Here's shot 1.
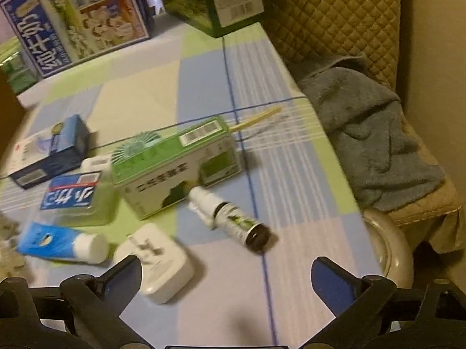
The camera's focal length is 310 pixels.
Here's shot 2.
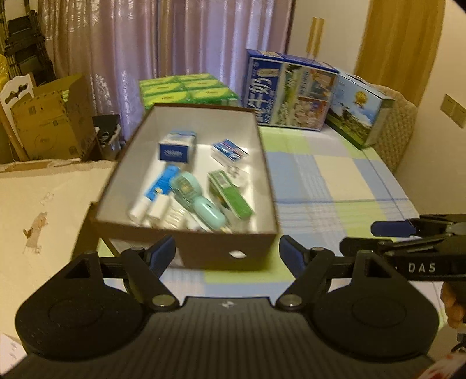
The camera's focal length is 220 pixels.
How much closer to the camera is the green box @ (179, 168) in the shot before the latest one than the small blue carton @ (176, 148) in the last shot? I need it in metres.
0.148
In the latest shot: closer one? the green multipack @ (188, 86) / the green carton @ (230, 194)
green carton
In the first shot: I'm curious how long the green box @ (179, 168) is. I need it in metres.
0.116
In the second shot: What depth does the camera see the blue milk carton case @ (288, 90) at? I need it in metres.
0.574
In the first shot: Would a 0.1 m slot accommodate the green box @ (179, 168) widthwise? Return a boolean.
true
